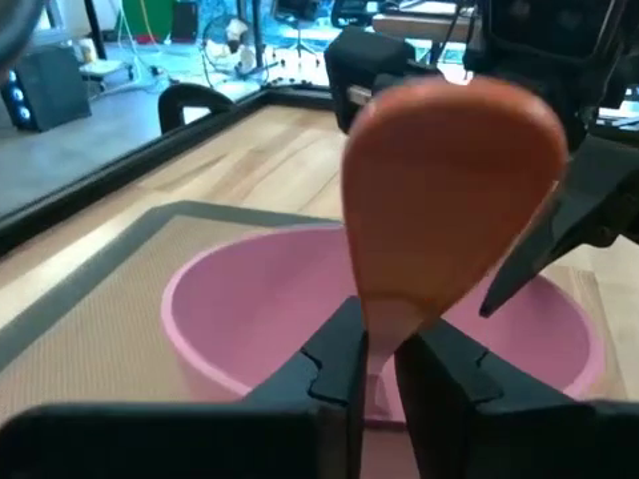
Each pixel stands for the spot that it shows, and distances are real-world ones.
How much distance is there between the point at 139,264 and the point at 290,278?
14.5 cm

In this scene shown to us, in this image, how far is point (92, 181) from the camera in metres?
0.39

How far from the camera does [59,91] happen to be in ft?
10.42

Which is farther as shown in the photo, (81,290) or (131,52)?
(131,52)

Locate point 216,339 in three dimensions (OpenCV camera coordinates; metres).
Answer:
(-0.044, 0.044, 0.189)

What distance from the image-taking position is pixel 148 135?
3083 mm

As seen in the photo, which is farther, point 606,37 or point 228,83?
point 228,83

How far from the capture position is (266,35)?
4.26 metres

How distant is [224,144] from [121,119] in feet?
10.69

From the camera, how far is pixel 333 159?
47.5 centimetres

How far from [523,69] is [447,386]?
0.16 m

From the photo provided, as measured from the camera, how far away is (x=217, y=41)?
13.949 ft

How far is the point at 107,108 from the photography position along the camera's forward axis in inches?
140.47

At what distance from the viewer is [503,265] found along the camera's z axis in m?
0.16

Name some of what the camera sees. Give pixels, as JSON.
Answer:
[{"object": "orange rounded blade", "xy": [454, 173]}]

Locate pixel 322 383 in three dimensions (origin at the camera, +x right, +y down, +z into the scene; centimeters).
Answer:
(0.1, 2.1, 6.3)

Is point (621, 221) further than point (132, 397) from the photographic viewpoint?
No

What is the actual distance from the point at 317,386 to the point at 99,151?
10.398 ft
